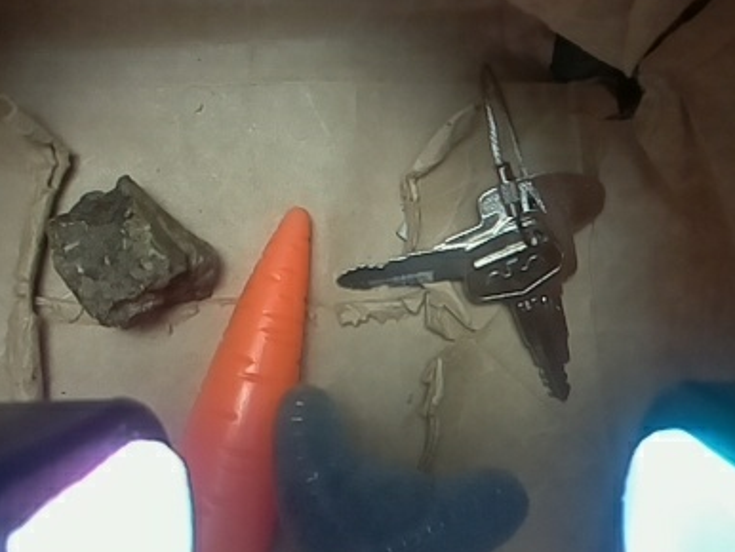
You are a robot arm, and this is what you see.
### how far is the silver keys at (496,256) from pixel (398,138) in real life
No need to be exact. Reply in plain English.
That's roughly 45mm.

### Do you have the orange carrot in sight? (yes/no)
yes

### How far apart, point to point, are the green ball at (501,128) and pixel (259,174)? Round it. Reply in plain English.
This photo doesn't show any green ball.

